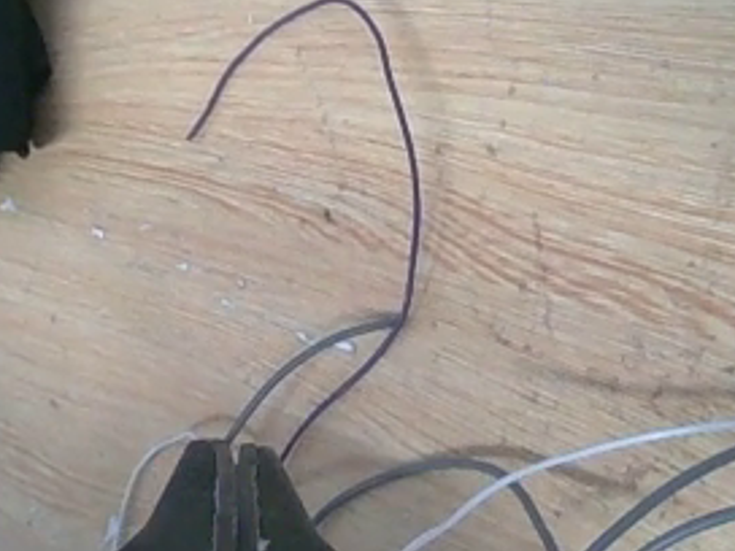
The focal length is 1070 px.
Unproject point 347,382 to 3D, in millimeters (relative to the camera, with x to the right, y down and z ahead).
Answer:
(-7, 33, 323)

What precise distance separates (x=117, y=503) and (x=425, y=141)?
17.7 centimetres

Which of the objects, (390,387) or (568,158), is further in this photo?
(390,387)

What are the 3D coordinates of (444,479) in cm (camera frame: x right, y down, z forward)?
(2.1, 5.7, 29.8)

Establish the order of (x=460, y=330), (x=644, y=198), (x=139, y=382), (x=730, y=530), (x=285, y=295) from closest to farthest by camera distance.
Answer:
(x=730, y=530) → (x=644, y=198) → (x=460, y=330) → (x=285, y=295) → (x=139, y=382)

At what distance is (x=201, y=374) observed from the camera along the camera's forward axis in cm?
36.3

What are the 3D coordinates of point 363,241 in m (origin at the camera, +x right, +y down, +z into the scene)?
(-0.002, -0.010, 0.325)

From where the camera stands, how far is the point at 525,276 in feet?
0.951

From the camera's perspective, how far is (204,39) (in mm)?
380

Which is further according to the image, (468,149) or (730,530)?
(468,149)

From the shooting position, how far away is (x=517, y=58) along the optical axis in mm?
299

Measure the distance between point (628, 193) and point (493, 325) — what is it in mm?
50

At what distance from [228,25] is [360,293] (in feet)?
0.375

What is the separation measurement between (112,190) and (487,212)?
0.552ft

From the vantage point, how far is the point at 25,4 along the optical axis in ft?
1.437

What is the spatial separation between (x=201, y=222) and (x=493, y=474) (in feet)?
0.470

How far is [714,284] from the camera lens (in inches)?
10.18

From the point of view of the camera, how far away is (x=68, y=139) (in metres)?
0.426

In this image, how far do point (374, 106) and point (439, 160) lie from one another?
3.1cm

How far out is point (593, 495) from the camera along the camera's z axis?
270 millimetres

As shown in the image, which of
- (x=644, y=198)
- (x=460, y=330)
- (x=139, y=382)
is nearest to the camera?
(x=644, y=198)

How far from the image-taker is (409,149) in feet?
1.043
